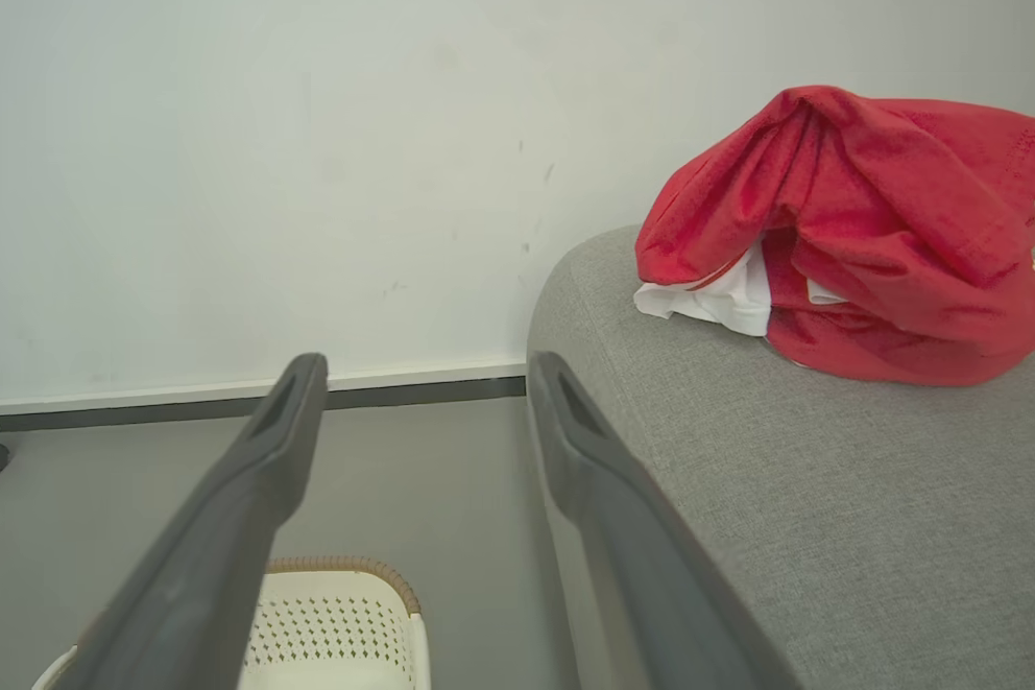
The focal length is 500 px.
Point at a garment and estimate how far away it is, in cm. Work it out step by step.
Position in the image: (864, 192)
Edge pixels: (832, 372), (866, 98)
Size in pixels = √((866 − 832)² + (372 − 98)²) = 276 px
Actual size ≈ 13.8 cm
Distance from the camera = focal length × actual size / size in pixels = 500 × 13.8 / 276 = 25.0 cm
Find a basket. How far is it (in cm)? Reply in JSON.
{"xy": [340, 628], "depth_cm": 49.2}
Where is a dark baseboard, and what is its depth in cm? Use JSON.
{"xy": [507, 385], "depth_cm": 77.2}
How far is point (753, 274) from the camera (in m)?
0.292
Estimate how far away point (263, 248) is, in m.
0.664
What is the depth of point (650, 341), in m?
0.344
